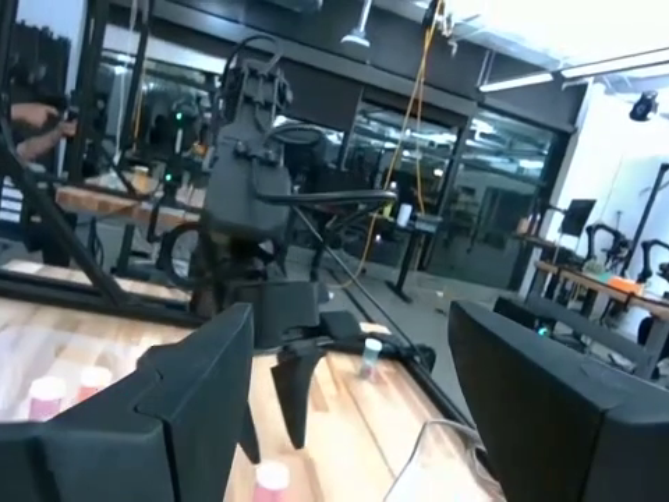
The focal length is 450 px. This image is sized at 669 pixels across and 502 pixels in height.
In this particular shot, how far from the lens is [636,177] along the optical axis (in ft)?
15.364

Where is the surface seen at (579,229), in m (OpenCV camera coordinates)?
(2.223, -0.196, 4.188)

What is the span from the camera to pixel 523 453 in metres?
0.078

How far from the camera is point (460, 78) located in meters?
4.928

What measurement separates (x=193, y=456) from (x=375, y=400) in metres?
0.615

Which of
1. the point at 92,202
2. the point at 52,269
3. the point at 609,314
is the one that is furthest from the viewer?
the point at 609,314

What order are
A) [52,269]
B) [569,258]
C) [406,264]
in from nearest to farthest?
1. [52,269]
2. [569,258]
3. [406,264]

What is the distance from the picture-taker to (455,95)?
4.954 metres

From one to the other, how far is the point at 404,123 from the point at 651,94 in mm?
2518

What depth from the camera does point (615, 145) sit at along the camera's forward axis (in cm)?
489.9

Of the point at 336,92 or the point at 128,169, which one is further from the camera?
the point at 336,92

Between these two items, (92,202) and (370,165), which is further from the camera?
(370,165)

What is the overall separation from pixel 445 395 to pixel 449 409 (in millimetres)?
36

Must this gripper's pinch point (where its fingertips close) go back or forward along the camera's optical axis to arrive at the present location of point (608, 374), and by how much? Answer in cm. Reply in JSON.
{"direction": "back", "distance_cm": 3.8}

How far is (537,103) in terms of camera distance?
5.153 meters

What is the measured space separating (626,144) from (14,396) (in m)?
5.671

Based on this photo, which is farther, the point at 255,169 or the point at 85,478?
the point at 255,169

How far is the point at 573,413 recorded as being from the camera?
6.6cm

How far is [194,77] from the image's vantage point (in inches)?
168.44

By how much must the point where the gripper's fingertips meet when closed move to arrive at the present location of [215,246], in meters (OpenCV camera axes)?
(-0.100, -0.022, 0.244)

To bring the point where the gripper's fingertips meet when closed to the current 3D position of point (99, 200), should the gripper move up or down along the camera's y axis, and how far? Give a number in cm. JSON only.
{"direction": "up", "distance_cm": 20.1}

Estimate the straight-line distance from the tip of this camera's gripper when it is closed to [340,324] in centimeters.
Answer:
28.4

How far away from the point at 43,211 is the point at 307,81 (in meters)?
4.286

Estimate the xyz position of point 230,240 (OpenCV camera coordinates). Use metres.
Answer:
(-0.080, -0.008, 0.348)

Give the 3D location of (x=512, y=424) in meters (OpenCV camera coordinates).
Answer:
(0.032, 0.031, 0.082)

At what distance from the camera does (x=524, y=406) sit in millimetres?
78

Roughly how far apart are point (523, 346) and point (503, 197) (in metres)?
5.612
